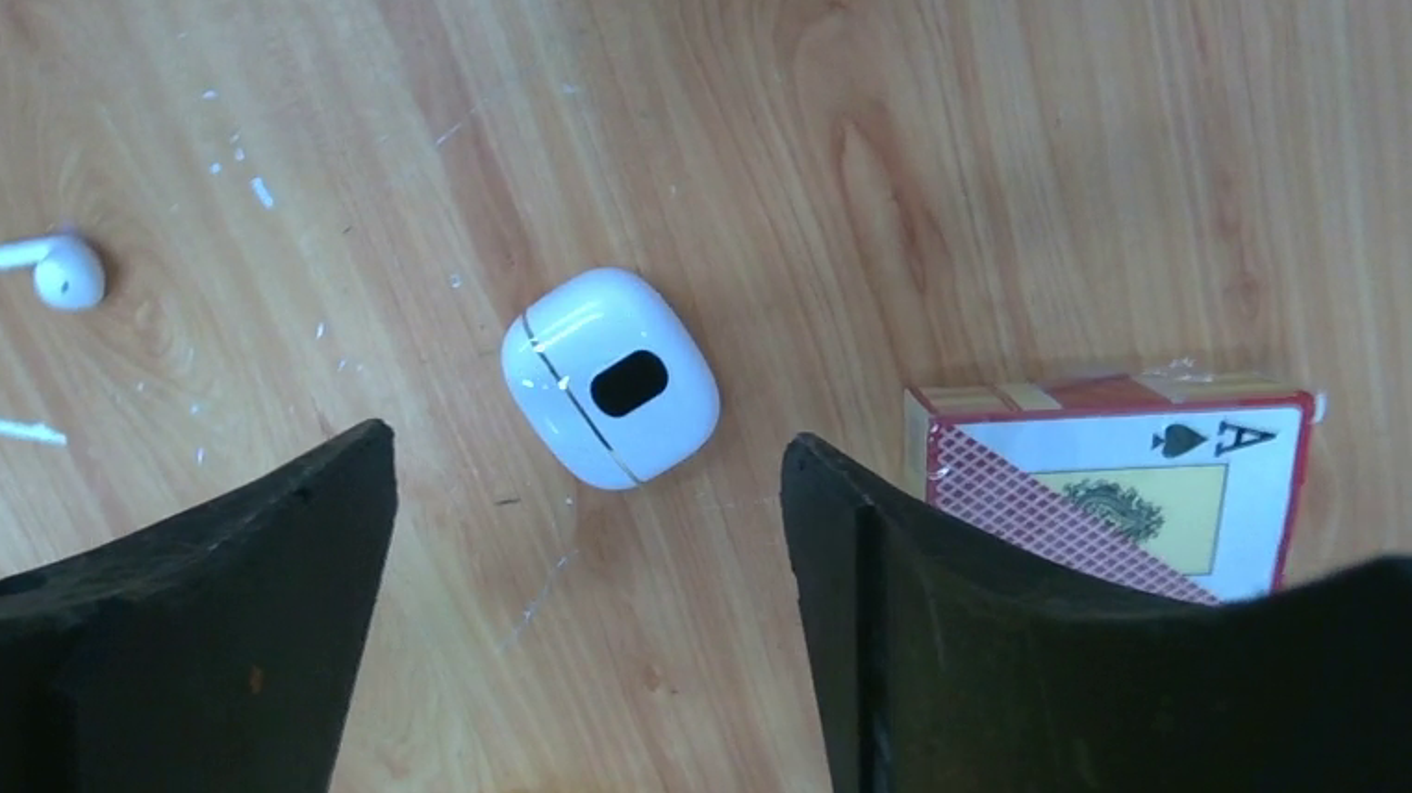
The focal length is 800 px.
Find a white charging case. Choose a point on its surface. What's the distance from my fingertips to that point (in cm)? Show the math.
Where the fingertips would meet: at (586, 444), depth ≈ 14.9 cm
White charging case: at (610, 377), depth ≈ 19.0 cm
Forward = object depth - fingertip depth = 19.0 - 14.9 = 4.1 cm
Right of the fingertips ≈ 0.4 cm
Down from the fingertips ≈ -1.1 cm
Total distance = √(forward² + right² + down²) = √(4.1² + 0.4² + (-1.1)²) = 4.3 cm
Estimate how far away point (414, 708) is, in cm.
24.9
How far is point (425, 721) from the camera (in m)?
0.251
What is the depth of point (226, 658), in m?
0.085
